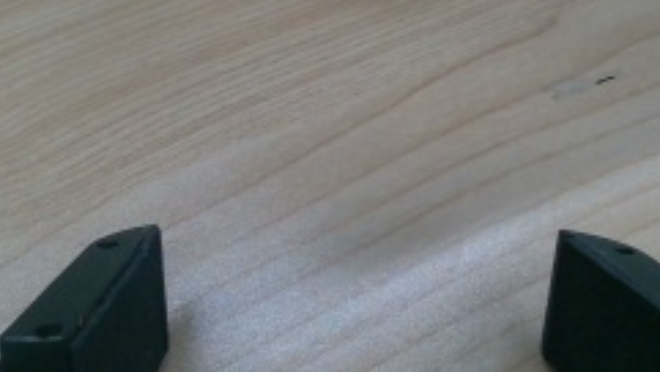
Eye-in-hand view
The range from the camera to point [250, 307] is 0.109 meters.
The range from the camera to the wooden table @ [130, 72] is 0.140 meters.
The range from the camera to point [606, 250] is 0.082 meters.
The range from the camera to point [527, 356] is 0.106 meters.
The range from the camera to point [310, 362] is 0.104 meters.
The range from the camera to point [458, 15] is 0.155 meters.
